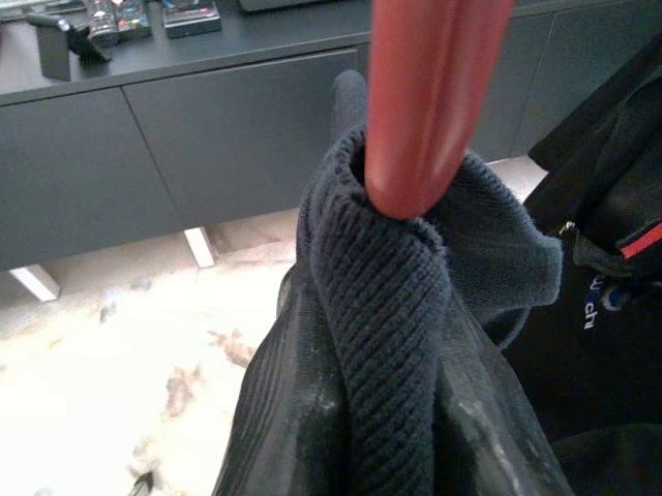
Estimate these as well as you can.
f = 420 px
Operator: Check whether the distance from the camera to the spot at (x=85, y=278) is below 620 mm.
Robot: No.
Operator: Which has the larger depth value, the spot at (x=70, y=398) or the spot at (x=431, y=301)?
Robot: spot at (x=70, y=398)
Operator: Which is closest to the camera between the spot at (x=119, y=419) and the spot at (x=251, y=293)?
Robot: spot at (x=119, y=419)
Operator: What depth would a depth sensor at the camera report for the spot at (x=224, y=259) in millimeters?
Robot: 972
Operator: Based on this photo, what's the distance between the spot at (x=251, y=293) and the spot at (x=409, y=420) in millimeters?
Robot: 882
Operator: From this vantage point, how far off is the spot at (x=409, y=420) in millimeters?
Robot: 55
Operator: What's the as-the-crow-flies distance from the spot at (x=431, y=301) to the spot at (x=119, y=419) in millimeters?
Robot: 864
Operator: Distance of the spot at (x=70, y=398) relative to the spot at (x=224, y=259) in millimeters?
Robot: 402
